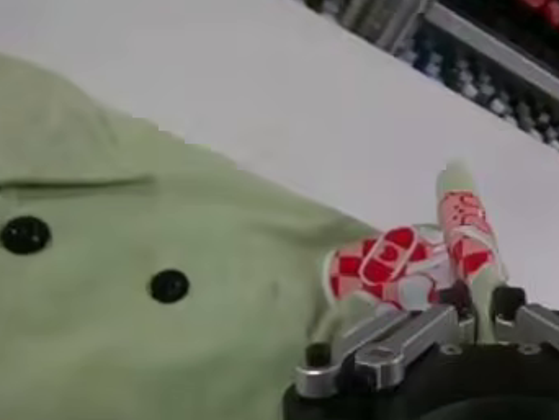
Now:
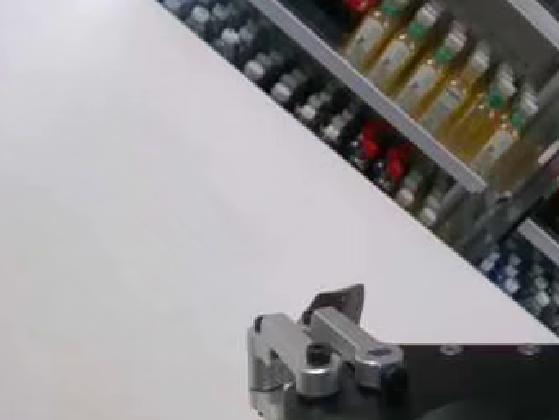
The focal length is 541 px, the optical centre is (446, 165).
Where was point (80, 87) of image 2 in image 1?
out of view
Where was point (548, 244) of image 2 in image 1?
[468, 31]
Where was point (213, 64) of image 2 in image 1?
out of view
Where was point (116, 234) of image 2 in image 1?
out of view
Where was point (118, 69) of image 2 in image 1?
out of view
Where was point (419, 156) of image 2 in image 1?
out of view
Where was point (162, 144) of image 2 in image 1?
out of view
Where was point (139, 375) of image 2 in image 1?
out of view
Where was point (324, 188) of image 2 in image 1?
out of view
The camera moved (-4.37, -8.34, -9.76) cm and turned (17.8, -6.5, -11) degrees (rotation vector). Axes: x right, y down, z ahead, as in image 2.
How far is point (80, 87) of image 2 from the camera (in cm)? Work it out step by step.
Match in image 1: out of view, so can't triangulate
Depth ≈ 41.7 cm
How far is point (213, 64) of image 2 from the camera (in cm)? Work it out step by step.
Match in image 1: out of view, so can't triangulate
Depth ≈ 58.7 cm
